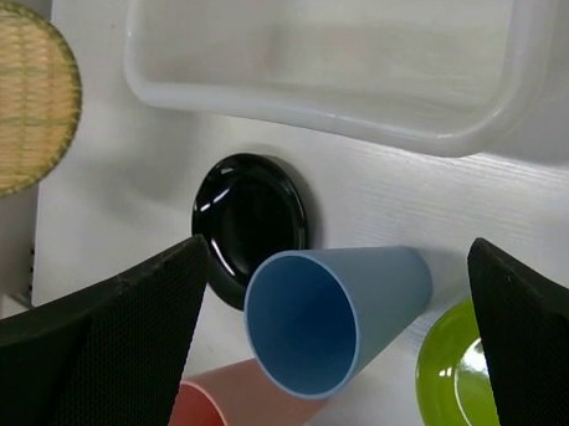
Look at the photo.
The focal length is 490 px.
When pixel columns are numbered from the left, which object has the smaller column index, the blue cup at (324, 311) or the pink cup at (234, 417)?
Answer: the pink cup
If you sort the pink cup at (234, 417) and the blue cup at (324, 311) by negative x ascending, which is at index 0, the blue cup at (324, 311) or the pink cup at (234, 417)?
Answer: the blue cup
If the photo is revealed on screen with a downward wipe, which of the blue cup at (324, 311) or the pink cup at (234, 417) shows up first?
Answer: the blue cup
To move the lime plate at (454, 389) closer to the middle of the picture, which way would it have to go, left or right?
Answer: left
